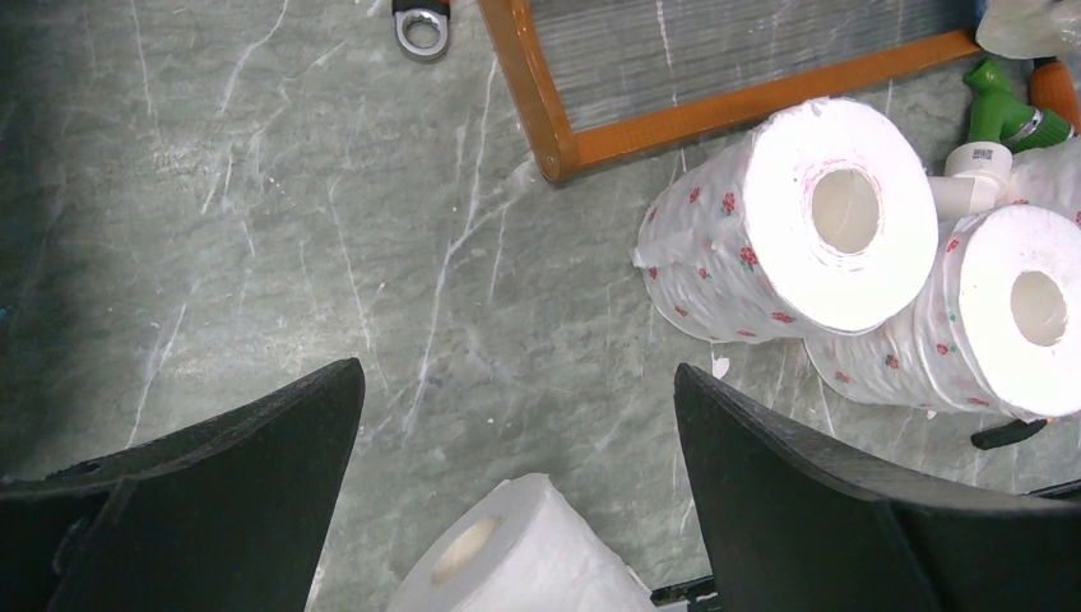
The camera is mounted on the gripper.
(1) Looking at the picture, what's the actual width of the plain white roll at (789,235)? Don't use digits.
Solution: Ten centimetres.
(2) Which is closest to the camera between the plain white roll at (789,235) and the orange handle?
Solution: The plain white roll.
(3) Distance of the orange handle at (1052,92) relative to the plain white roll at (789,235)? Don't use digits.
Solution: Thirty-eight centimetres.
